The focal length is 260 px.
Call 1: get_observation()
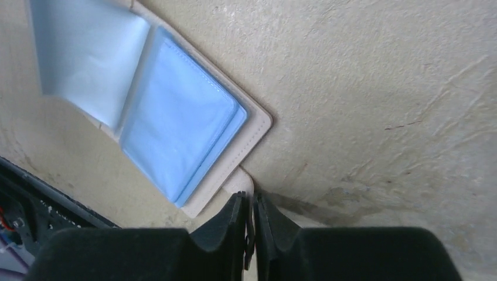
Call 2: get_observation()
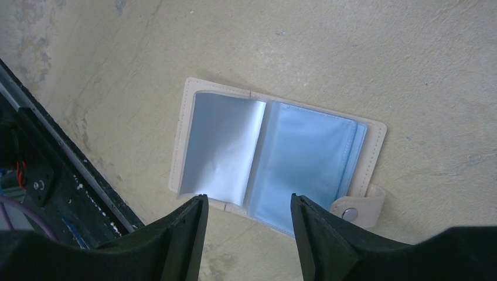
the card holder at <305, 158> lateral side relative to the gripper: right
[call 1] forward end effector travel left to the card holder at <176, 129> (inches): 1.3
